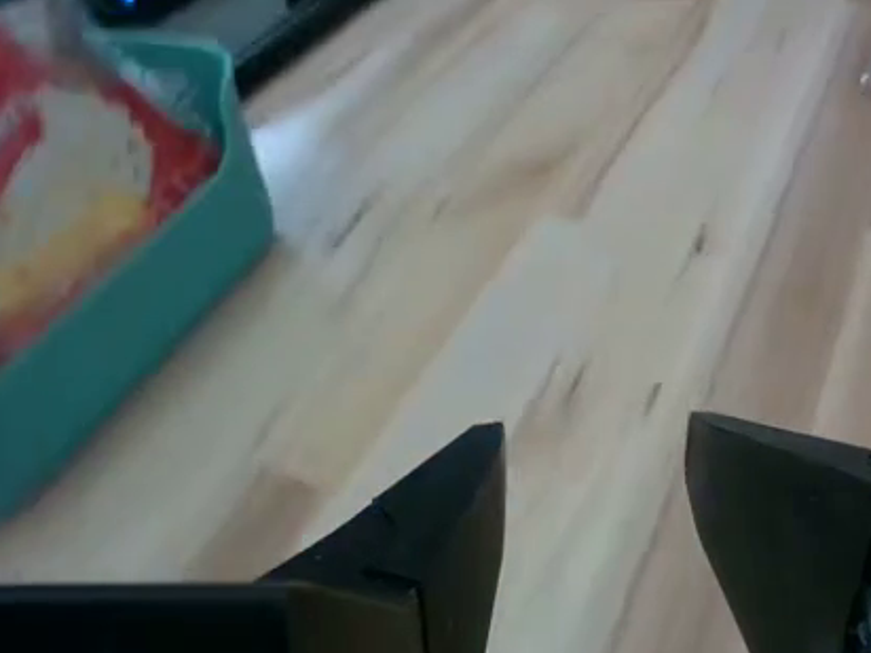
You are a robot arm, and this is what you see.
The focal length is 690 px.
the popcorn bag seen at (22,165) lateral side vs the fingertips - Left
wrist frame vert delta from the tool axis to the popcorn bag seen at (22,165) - 0.03 meters up
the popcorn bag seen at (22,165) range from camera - 0.23 meters
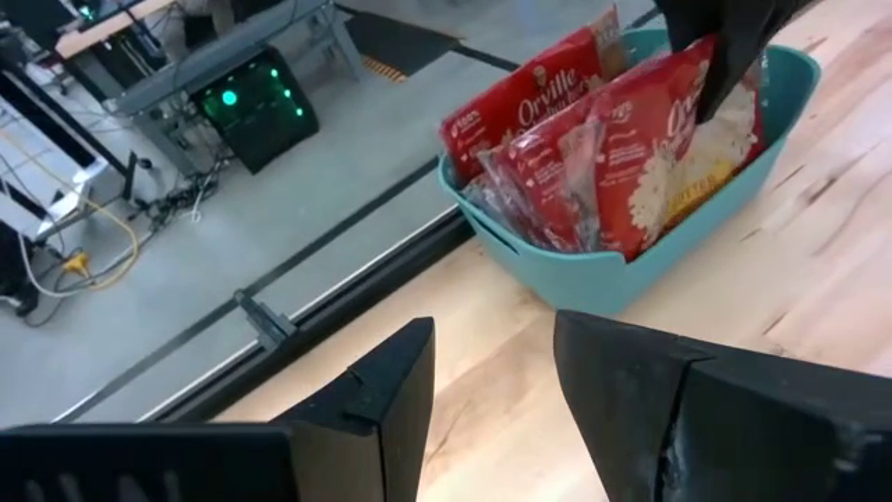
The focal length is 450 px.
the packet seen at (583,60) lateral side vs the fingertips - Right
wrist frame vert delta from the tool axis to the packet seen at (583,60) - 0.08 meters up
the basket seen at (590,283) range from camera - 0.23 meters
